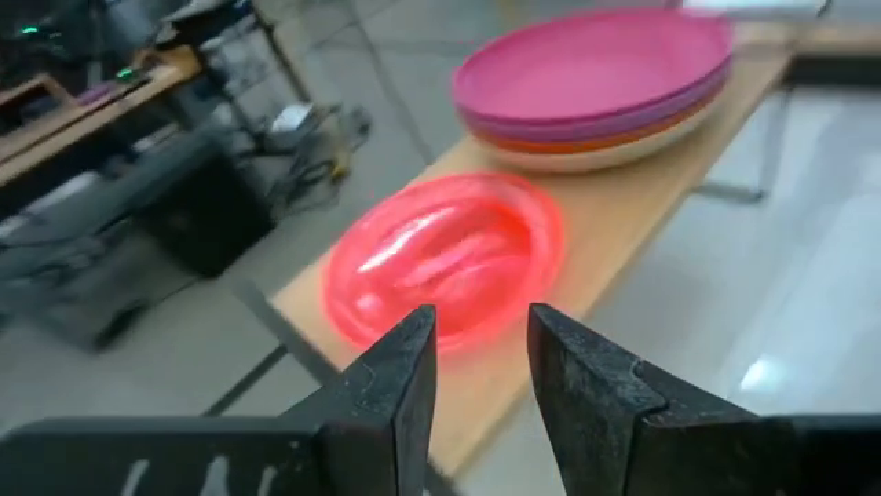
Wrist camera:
**Would moving the gripper 30cm in its pointing direction leave it still before the red plate at pixel 454,247?**
No.

**what's the side-to-side gap from the fingers to the red plate at pixel 454,247
(in centimetres)**
left by 0.4

